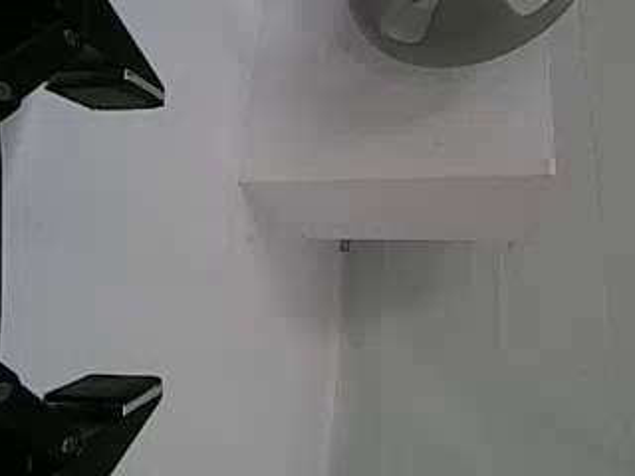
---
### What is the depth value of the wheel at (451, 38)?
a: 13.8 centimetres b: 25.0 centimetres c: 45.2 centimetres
c

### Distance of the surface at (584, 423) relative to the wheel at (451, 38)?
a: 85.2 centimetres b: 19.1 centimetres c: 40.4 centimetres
a

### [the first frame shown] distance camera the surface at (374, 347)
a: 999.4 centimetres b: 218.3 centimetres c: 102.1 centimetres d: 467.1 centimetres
c

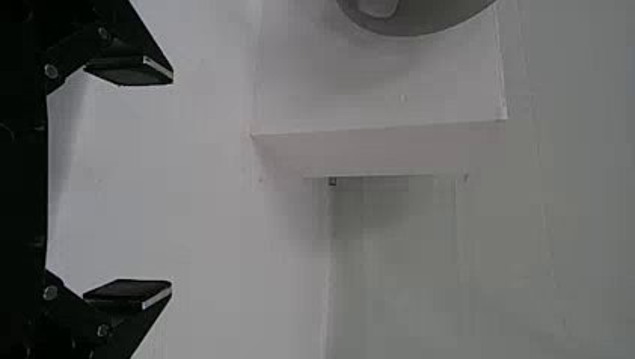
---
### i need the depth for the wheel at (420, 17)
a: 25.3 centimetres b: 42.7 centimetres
b

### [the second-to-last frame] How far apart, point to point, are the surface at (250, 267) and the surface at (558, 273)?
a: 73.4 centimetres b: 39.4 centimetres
a

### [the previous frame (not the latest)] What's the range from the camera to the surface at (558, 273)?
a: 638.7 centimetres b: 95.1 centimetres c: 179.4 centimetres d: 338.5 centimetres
b

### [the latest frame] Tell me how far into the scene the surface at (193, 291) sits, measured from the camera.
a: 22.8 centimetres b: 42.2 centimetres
b

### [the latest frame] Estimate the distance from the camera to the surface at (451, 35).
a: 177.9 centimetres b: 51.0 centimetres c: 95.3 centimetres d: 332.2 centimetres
b

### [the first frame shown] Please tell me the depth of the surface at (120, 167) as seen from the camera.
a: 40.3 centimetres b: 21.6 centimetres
a

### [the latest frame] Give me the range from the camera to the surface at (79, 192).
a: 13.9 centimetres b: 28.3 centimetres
b

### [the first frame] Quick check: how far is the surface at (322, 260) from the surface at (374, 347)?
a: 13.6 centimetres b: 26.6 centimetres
b

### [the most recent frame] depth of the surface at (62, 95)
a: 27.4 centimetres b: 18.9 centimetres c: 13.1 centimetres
a

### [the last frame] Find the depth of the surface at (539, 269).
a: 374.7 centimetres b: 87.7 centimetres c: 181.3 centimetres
b

